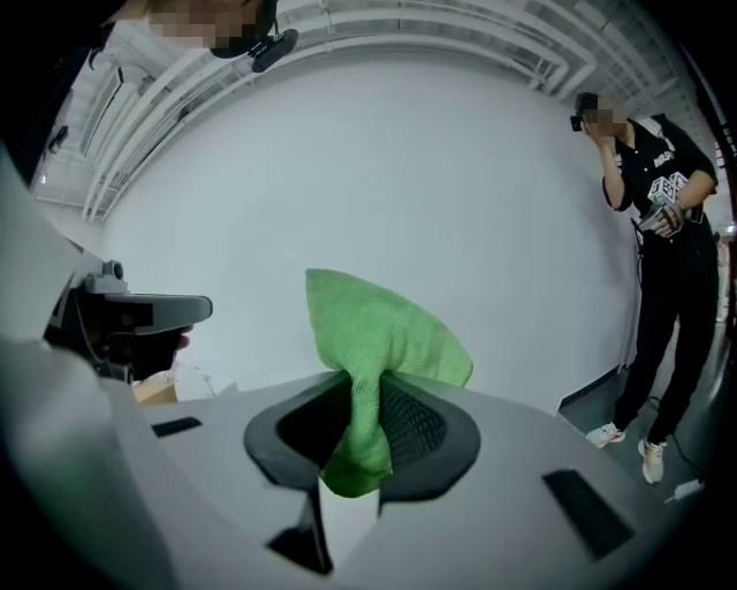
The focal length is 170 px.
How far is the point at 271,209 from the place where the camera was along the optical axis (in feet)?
2.290

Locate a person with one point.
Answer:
(666, 248)

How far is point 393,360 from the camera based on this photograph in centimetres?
10.3

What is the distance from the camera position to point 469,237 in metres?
0.631

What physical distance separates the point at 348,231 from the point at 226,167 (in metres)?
0.889

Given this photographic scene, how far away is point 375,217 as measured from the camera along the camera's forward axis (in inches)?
25.99

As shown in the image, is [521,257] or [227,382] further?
[227,382]

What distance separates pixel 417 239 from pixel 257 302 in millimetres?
747

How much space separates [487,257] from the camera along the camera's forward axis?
627mm

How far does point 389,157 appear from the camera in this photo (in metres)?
0.647

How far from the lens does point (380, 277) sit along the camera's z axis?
2.185 ft

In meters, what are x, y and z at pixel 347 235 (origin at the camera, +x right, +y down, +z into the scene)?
(-0.085, -0.215, 0.672)

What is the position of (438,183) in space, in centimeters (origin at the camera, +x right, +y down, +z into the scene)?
(29.0, -44.2, 63.4)

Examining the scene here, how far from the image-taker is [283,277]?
0.700 m

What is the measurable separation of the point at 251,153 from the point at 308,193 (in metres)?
0.496

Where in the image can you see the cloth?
(382, 331)

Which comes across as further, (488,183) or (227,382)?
(227,382)

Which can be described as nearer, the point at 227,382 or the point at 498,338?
the point at 498,338

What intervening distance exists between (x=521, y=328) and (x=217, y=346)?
1523 mm
